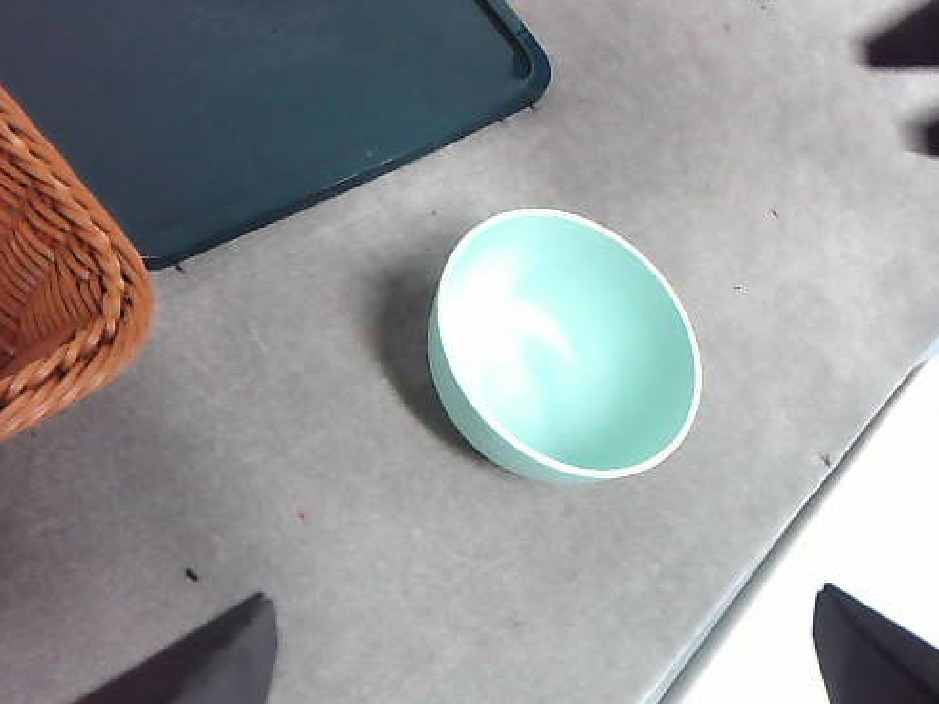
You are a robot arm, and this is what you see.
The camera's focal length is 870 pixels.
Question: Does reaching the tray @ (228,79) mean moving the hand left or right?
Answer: Left

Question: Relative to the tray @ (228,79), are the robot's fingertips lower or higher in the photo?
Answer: Lower

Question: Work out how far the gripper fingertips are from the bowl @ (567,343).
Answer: ~30.1 cm

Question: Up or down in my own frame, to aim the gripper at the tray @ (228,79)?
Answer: Up

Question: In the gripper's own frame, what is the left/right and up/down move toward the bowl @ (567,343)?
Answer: 0.8 cm to the right, 4.8 cm down

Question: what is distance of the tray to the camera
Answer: ~38.6 cm

